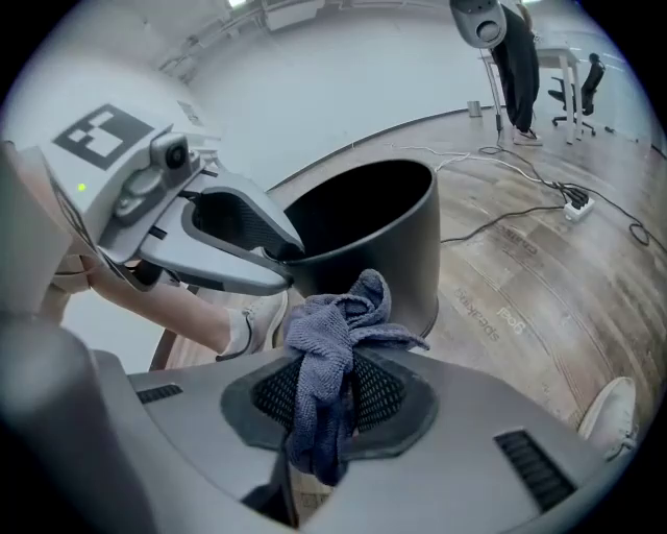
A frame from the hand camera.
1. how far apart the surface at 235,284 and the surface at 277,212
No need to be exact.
The distance is about 3 inches.
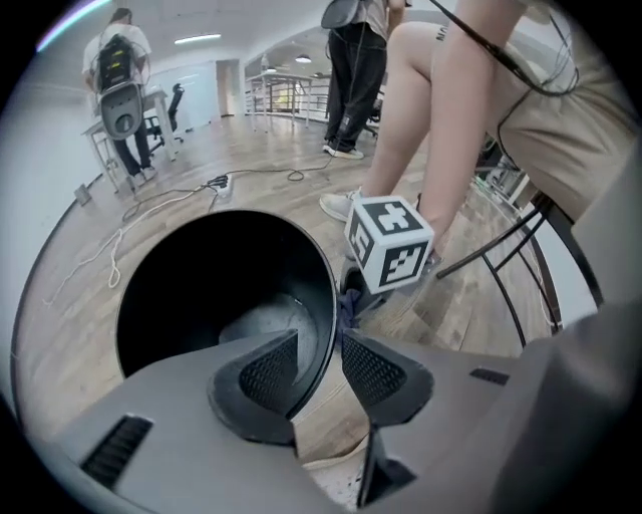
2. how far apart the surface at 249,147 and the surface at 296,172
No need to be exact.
The distance is about 30 inches.
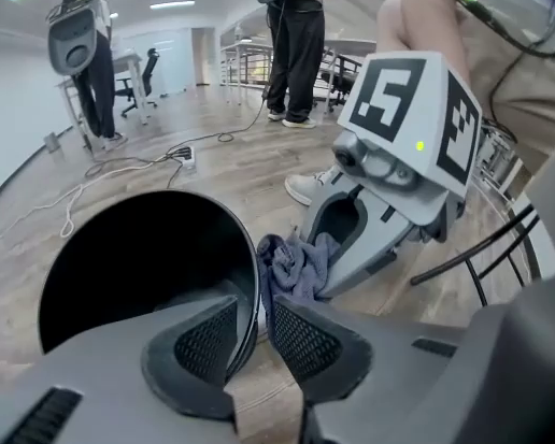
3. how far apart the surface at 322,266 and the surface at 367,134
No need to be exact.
The distance is about 4 inches.
